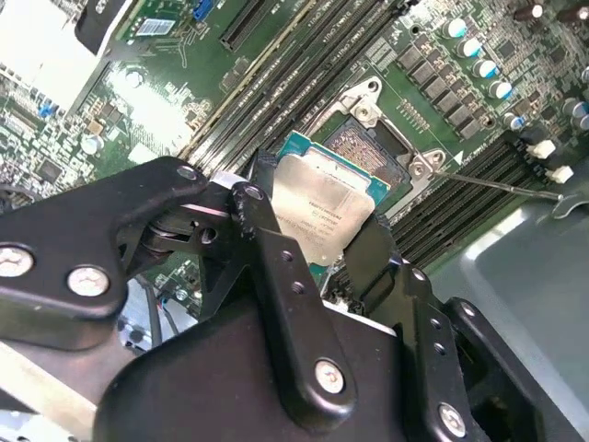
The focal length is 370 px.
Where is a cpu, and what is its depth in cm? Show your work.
Location: (322, 216)
Edge pixels: (274, 180), (359, 229)
Apparent size = √((359 - 274)² + (229 - 180)²) = 98 px
Physical size ≈ 4.1 cm
Distance = focal length · physical size / apparent size = 370 · 4.1 / 98 = 15.5 cm
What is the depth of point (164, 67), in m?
0.188
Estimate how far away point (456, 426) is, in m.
0.067
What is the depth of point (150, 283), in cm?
25.1
